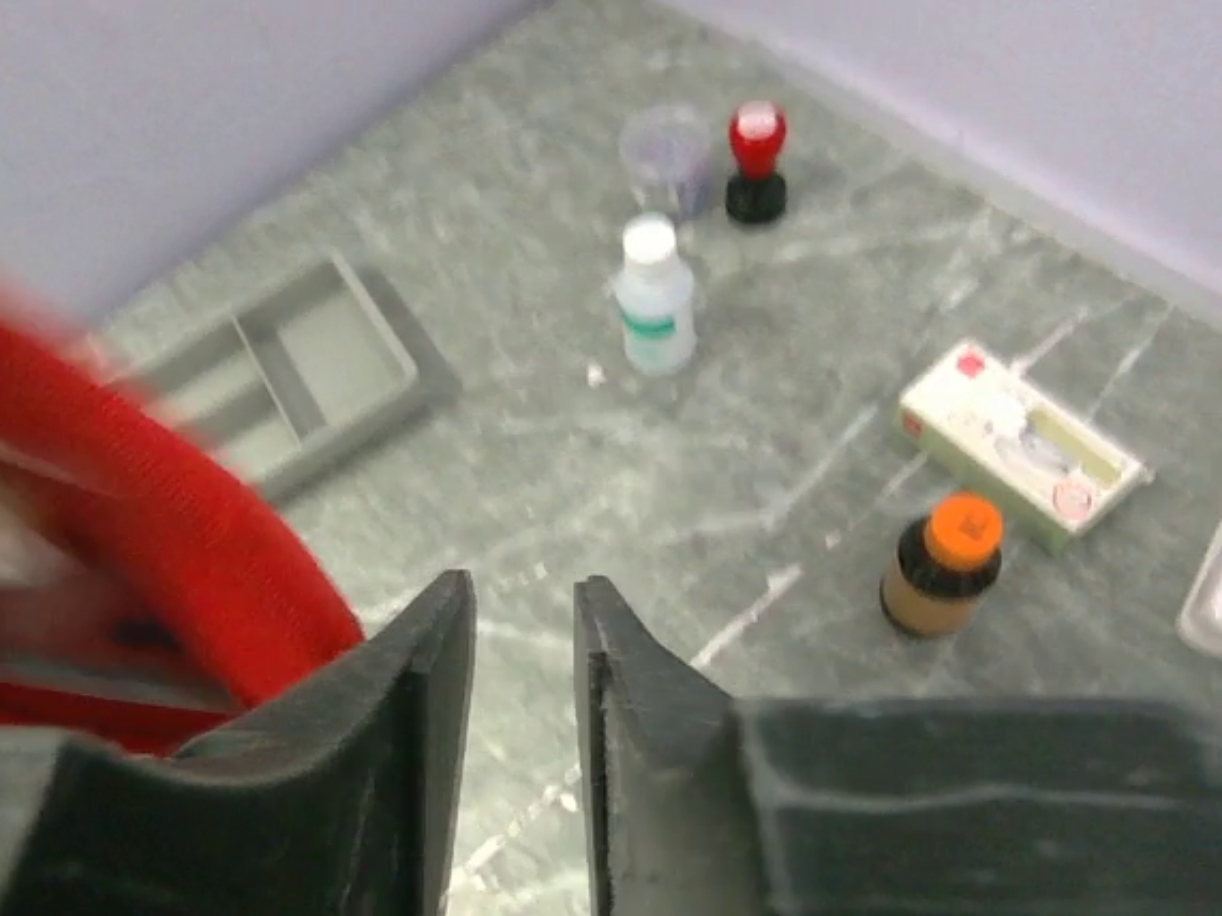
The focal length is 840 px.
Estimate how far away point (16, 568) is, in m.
0.121
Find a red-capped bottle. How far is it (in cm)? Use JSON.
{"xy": [756, 193], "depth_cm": 55.2}
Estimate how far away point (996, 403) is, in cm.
44.3
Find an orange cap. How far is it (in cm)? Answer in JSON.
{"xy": [964, 531], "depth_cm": 35.6}
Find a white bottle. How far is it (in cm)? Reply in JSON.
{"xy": [655, 285], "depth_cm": 46.8}
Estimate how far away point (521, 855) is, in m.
0.427
